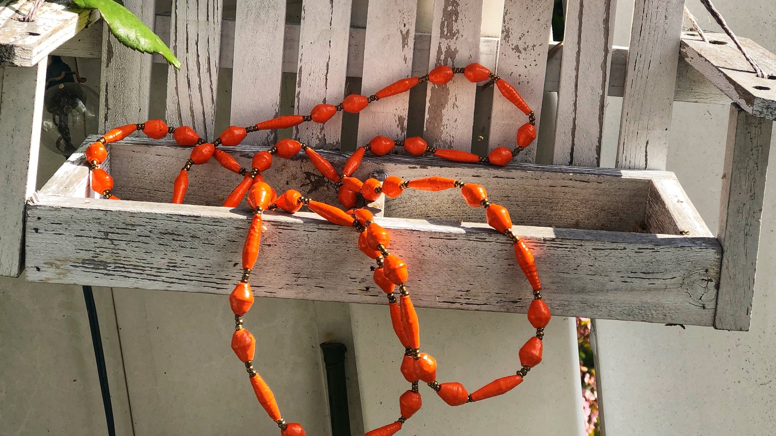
distance between the elongated orange bead @ (497, 388) and the green leaf @ (124, 24): 12 inches.
